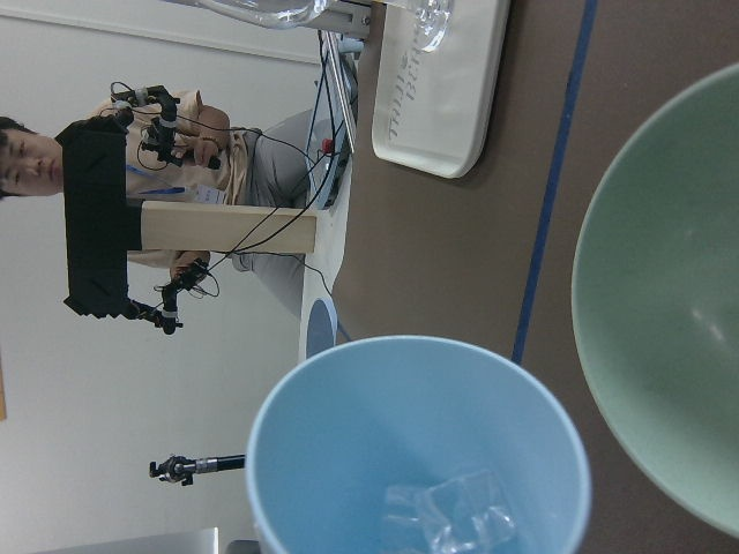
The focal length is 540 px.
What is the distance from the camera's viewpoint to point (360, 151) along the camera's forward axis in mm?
651

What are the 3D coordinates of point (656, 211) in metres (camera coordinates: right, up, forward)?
(0.107, 0.025, 0.200)

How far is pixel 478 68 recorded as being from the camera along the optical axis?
392mm

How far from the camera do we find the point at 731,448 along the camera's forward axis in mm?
182

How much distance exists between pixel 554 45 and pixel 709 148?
0.540 feet

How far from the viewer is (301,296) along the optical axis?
61.13 inches

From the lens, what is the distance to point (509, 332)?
13.99 inches

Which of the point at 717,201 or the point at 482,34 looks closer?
the point at 717,201

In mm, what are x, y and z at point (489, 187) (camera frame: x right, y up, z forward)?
(84, 66, 381)

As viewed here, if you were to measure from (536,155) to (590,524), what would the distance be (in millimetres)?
212

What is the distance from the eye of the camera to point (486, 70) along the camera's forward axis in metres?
0.363

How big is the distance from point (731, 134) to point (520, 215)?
173 millimetres

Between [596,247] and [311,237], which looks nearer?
[596,247]

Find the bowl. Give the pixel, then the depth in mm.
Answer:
(670, 347), 208 mm

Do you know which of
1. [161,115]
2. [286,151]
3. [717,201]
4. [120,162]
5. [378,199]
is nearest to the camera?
[717,201]

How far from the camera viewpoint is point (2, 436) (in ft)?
7.921

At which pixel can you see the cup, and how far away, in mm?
[416, 450], 202 mm

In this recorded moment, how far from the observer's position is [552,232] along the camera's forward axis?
1.036 ft

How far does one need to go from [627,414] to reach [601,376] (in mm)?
16
